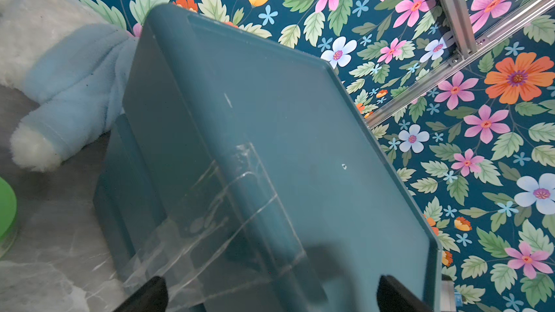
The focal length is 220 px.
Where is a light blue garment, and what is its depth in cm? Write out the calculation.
Pixel: (76, 78)
Endpoints: (39, 132), (129, 34)
Apparent size = sqrt((129 - 39)^2 + (132 - 34)^2) = 133 px
Physical size ≈ 12.9 cm
Distance = focal length * physical size / apparent size = 220 * 12.9 / 133 = 21.3 cm
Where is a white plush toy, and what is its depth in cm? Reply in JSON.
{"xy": [48, 49], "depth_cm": 20.0}
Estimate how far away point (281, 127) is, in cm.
12.9
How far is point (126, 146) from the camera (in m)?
0.145
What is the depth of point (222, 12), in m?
0.370
